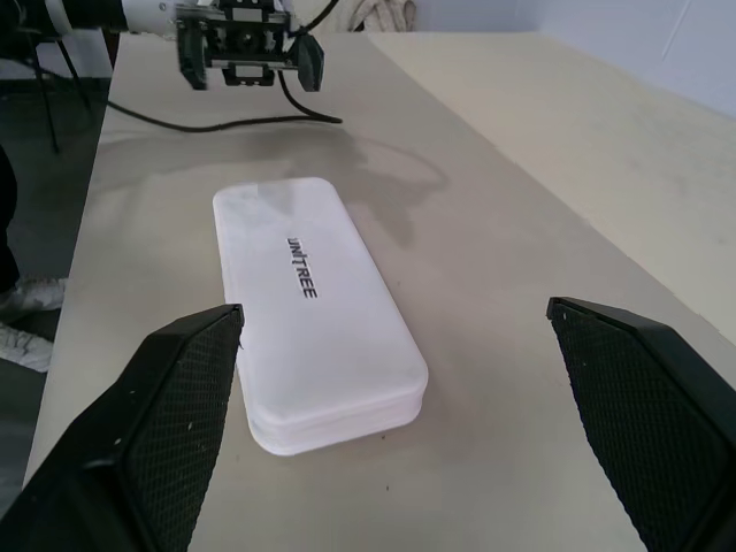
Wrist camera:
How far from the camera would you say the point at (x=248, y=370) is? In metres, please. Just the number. 0.202
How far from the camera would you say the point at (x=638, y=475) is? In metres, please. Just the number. 0.071
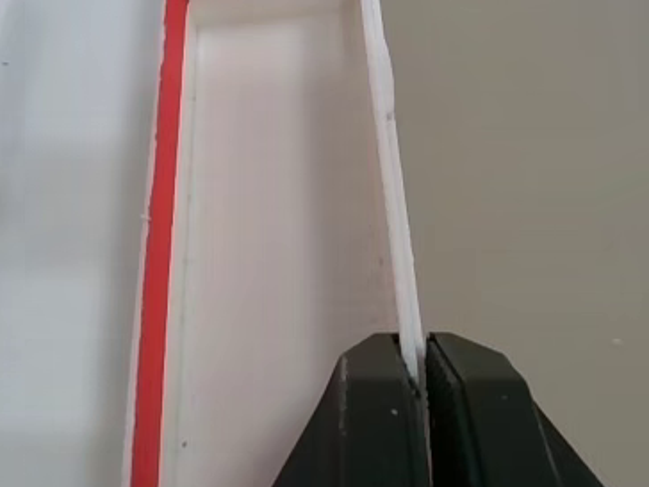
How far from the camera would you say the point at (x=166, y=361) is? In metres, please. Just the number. 0.116
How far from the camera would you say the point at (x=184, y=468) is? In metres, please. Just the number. 0.106
